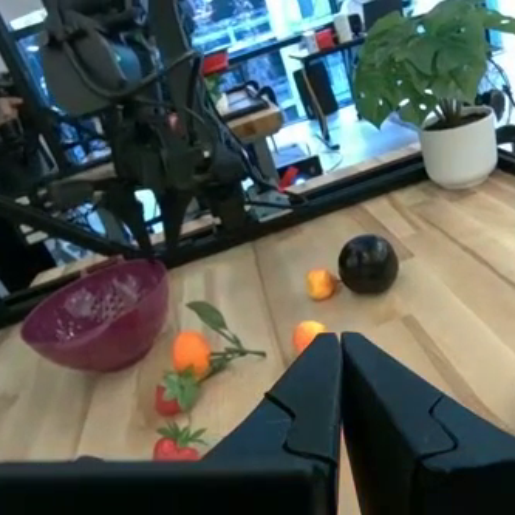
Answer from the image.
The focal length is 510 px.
Input: Sharing only one half of the picture, left or right, which half would mostly leave out the strawberry at (177, 392)?
Output: right
Input: Suppose the image is cut in two down the middle and only the left piece is saved. Is the strawberry at (177, 392) in the saved piece?
Output: yes
